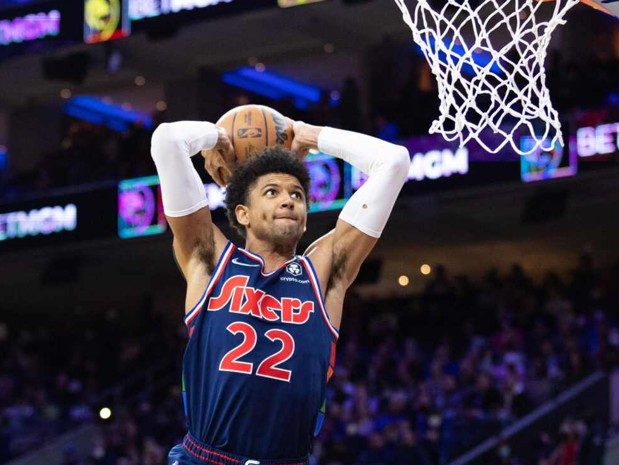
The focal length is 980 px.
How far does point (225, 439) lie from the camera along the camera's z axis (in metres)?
3.45

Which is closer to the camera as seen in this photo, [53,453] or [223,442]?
[223,442]

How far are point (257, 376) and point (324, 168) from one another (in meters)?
9.60

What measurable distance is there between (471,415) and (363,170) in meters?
7.81

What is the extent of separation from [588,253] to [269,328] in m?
14.2

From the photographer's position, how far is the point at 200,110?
17682 mm

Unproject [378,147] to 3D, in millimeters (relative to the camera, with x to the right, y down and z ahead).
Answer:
(280, -345, 3960)

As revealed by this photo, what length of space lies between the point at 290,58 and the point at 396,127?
446 cm

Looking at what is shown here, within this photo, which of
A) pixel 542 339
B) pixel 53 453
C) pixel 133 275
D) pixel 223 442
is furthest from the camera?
pixel 133 275

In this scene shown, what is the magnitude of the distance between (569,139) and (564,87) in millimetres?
1144

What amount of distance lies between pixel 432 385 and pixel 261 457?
9.11 metres

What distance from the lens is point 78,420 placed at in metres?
15.2

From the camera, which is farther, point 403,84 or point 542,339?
point 403,84

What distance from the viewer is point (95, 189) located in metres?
15.0

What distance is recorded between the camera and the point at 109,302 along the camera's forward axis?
65.6ft

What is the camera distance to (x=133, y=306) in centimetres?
2010

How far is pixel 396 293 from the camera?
743 inches

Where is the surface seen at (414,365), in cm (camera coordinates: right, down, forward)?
(138, 176, 1291)

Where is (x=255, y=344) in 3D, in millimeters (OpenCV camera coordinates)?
(-196, 401, 3519)

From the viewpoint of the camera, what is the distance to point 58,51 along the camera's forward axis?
17183 mm

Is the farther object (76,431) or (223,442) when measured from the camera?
(76,431)

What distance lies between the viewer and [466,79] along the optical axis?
18.0ft

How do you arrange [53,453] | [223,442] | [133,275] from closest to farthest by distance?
[223,442], [53,453], [133,275]
